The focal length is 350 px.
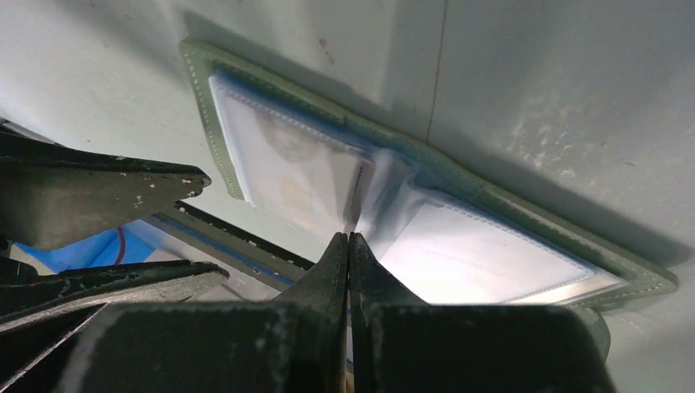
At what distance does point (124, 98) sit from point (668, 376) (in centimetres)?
27.6

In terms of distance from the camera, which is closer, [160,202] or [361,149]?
[361,149]

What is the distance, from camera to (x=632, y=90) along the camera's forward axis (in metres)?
0.07

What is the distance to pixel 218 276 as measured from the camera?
126 mm

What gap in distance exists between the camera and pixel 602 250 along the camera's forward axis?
9.3cm

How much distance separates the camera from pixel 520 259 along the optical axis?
0.355ft

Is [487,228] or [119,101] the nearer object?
[487,228]

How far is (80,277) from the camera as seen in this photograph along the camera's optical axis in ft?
0.32

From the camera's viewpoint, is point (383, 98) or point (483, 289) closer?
point (383, 98)

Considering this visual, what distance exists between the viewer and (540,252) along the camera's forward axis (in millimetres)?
101

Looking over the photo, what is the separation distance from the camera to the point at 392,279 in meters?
0.09

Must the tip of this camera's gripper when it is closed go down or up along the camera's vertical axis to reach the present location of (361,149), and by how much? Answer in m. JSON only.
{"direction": "up", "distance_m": 0.031}

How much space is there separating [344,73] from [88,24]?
0.11 metres

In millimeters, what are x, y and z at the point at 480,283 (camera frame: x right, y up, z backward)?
(50, -33, -135)

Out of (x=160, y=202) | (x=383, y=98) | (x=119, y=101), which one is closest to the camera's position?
(x=383, y=98)

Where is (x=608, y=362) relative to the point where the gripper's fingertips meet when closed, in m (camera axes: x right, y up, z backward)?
(0.117, -0.057, -0.008)

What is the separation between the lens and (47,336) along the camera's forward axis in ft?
0.33

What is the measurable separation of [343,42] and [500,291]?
0.10m

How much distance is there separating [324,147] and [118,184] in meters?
0.08

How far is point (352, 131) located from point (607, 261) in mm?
79

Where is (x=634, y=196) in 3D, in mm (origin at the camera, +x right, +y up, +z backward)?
(67, 0, -82)

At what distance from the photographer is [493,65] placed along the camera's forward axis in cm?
7.3

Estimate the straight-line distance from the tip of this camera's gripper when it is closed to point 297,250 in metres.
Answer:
0.11

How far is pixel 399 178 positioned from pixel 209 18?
0.238ft

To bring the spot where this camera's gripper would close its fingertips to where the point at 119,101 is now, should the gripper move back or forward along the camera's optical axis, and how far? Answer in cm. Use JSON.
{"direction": "forward", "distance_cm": 3.3}

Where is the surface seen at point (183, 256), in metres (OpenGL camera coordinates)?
(-0.252, -0.089, -0.531)

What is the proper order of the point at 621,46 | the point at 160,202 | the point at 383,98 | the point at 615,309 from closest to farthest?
the point at 621,46
the point at 383,98
the point at 615,309
the point at 160,202
